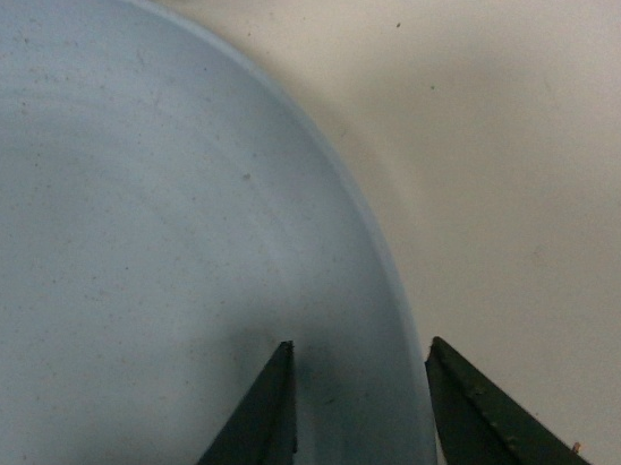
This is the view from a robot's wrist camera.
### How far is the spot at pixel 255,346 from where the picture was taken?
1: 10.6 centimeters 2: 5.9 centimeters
1: 10.6 centimeters

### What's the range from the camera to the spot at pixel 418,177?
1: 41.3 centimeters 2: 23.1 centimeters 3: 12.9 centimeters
3: 12.9 centimeters

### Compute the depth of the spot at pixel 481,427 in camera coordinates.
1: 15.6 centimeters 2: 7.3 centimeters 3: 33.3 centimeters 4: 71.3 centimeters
2: 7.3 centimeters

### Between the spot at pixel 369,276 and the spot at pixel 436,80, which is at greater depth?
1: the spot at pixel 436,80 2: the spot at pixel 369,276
1: the spot at pixel 436,80

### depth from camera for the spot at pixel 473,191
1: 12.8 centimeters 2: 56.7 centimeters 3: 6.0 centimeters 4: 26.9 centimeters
1: 12.8 centimeters

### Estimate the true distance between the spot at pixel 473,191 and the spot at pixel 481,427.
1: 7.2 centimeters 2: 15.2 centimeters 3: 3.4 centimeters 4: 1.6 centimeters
1: 7.2 centimeters

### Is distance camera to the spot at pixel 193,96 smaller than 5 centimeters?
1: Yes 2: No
2: No

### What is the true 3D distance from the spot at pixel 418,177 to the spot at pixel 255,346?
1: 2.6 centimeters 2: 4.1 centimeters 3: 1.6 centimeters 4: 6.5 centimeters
4: 6.5 centimeters

